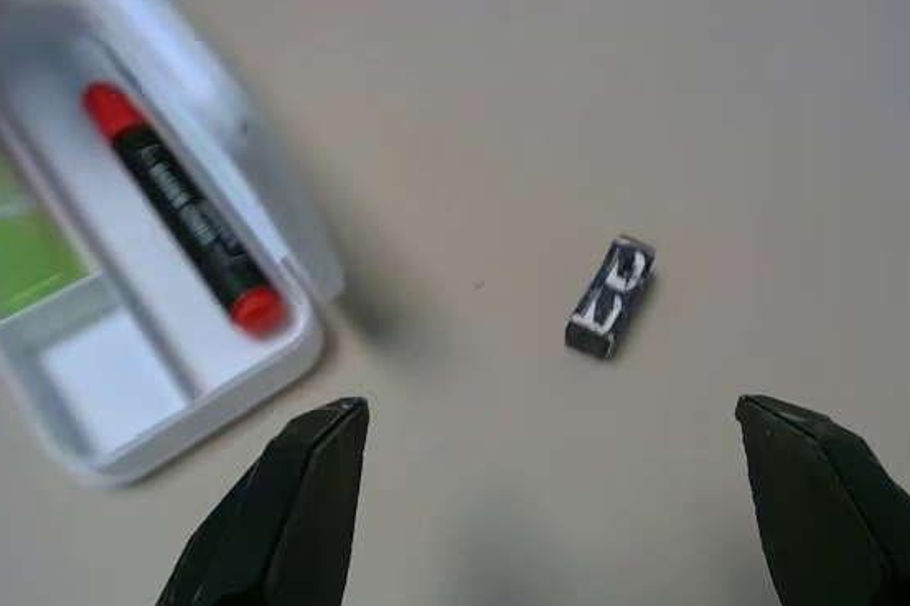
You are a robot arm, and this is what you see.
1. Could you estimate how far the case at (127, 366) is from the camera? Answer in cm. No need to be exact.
Roughly 21 cm from the viewpoint.
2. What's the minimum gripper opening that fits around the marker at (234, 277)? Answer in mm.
About 16 mm, judging by the image.
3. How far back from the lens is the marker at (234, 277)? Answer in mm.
Close to 207 mm.
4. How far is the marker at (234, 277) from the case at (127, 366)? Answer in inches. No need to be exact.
Approximately 2 in.
